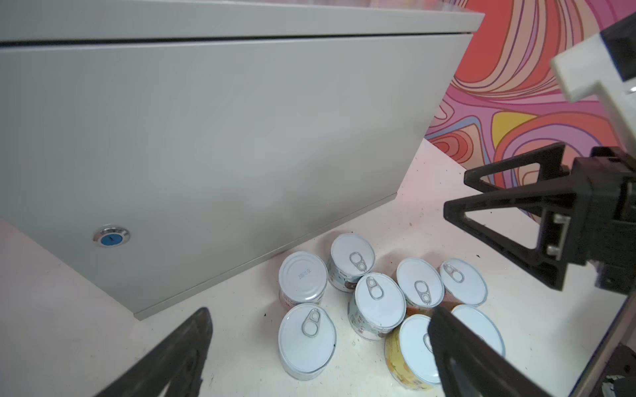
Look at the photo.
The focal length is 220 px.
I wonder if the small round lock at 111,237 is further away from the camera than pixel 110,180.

Yes

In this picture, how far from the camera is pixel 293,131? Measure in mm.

Its depth is about 258 mm.

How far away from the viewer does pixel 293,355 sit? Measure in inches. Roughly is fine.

Around 11 in.

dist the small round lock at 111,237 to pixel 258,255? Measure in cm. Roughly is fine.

approx 21 cm

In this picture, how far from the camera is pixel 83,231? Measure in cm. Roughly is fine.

It's 20 cm away.

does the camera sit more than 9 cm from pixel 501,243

Yes

